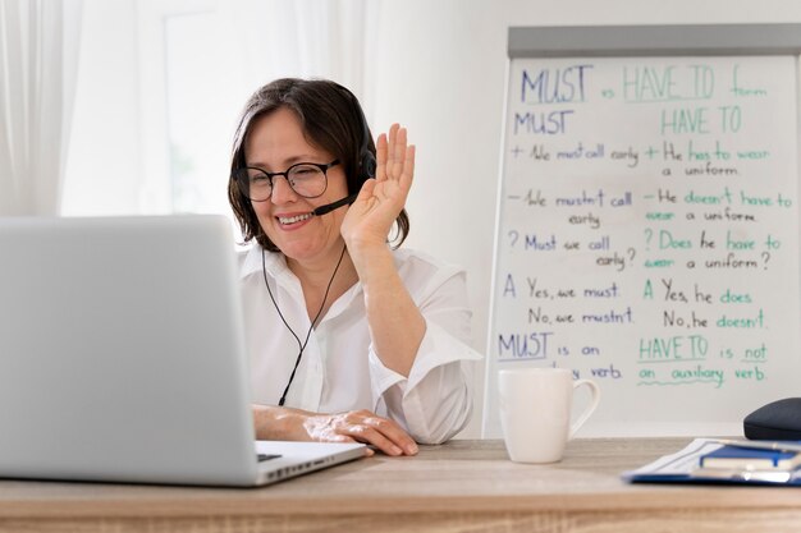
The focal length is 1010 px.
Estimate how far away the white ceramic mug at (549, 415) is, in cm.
109.3
